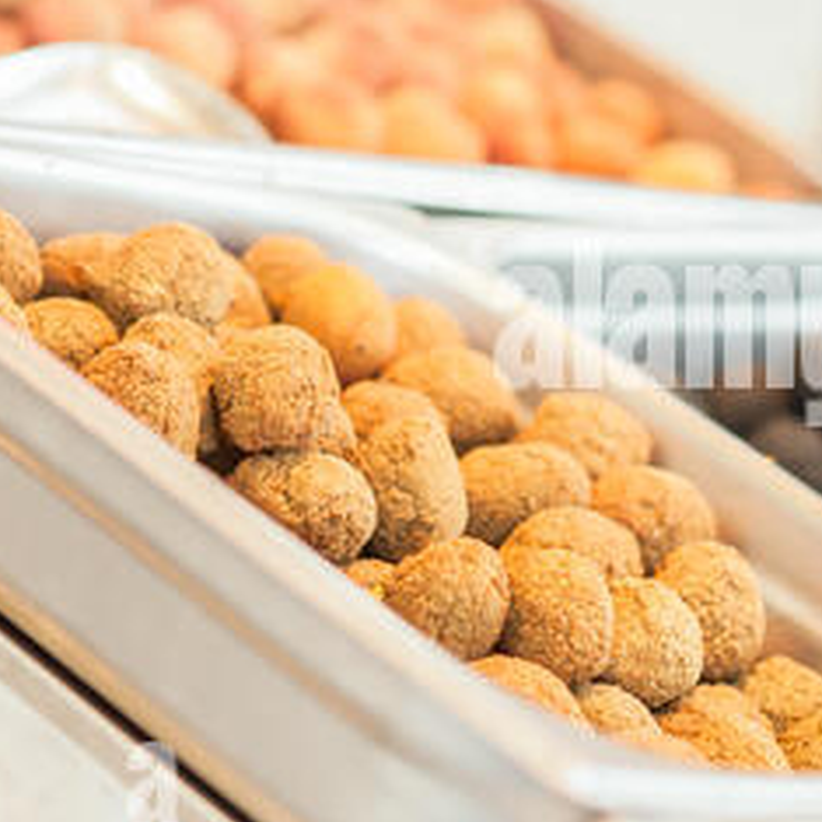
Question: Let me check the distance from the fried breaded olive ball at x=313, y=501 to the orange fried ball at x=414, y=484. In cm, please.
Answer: ~2.7 centimeters

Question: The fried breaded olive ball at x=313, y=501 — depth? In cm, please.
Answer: ~57.4 centimeters

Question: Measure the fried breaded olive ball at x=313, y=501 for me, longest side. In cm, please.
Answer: ~3.0 centimeters

